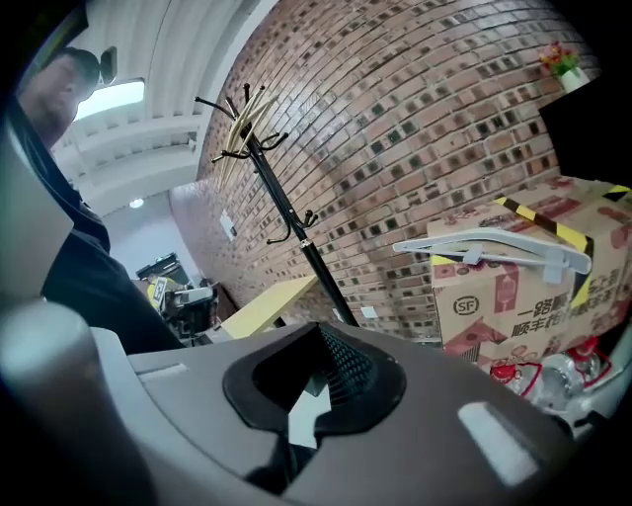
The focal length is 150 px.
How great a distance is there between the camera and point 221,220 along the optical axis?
1.621m

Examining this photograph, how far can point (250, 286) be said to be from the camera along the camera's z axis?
1.943 m

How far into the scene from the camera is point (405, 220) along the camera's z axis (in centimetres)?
55.6

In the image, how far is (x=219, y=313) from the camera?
2852 mm

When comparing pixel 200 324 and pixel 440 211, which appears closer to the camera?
pixel 200 324

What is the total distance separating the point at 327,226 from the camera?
79.6 centimetres

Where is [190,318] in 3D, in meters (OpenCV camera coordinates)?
(-0.284, 0.151, 0.257)

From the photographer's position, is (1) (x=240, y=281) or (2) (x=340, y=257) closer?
(2) (x=340, y=257)

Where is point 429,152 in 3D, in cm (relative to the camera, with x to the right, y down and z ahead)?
(39.3, -34.7, 39.8)

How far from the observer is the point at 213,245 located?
226.6 cm

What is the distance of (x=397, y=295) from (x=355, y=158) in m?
0.694

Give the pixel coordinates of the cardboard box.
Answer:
(513, 306)

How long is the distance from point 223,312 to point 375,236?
3.594 metres

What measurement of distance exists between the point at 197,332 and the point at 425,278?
0.845 m

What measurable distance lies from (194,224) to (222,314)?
2095mm

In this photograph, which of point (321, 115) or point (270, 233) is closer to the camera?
point (321, 115)

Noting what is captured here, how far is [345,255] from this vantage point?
81.2cm

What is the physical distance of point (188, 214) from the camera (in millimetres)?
2793
